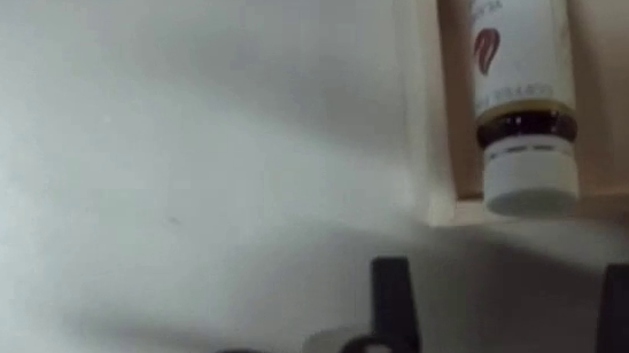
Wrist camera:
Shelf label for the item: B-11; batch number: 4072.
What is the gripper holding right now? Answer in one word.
Nothing

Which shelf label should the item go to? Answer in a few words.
B-11

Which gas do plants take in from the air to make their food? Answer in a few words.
Carbon dioxide

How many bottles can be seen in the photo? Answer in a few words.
Just one

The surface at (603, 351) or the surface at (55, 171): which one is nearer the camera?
The surface at (603, 351)

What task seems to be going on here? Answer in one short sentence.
The robot seems to be picking up or putting down a small item at a wooden box or tray.

